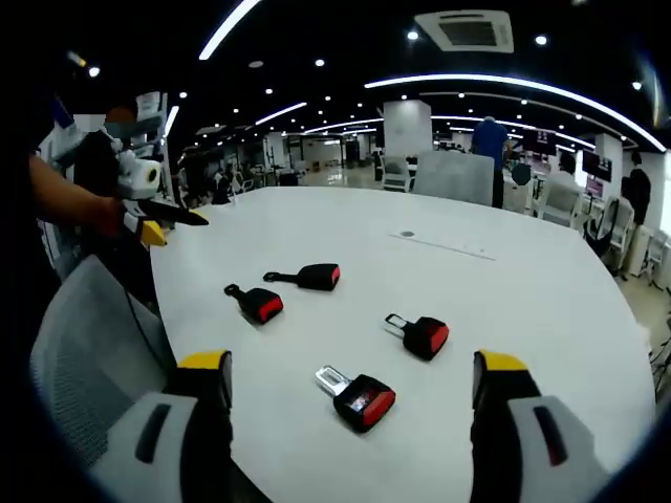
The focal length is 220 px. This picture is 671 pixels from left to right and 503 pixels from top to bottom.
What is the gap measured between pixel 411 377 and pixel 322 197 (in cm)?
105.6

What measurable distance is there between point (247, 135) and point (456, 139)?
6.268 metres

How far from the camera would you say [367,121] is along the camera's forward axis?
5395 mm

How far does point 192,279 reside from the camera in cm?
45.0

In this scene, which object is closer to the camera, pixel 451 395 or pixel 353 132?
pixel 451 395

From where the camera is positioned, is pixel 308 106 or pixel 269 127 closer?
pixel 308 106

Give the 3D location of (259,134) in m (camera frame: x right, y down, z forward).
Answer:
(-2.564, -3.723, 5.648)

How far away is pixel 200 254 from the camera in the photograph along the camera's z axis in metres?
0.585

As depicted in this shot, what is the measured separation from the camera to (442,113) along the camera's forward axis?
500.8 cm

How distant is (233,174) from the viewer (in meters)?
5.066

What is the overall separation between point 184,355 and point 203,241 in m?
0.560

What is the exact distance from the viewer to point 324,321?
1.050 ft

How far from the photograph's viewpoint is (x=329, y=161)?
19.777ft

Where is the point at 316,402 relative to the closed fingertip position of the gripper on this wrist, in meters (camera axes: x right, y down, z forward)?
(-0.034, 0.095, 0.074)

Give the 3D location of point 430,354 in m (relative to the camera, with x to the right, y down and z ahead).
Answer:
(0.102, 0.116, 0.229)

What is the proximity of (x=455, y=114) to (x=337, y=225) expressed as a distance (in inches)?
261.03

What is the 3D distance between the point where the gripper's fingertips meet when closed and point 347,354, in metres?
0.149

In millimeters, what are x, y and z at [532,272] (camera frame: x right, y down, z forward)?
(438, 37, 376)

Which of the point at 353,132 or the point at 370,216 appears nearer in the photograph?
the point at 370,216

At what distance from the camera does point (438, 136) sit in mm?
5494

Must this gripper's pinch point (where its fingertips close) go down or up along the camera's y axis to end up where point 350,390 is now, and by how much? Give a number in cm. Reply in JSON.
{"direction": "down", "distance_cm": 6.7}

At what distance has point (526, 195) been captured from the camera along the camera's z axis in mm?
2029

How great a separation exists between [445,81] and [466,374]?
538.8 centimetres

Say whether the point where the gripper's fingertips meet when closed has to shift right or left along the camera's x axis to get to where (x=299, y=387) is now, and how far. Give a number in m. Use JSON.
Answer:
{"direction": "left", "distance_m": 0.055}

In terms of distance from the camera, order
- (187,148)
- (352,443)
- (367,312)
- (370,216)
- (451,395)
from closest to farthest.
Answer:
(352,443), (451,395), (367,312), (370,216), (187,148)

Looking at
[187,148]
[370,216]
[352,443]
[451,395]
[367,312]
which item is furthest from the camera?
[187,148]

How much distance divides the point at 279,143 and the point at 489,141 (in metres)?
5.718
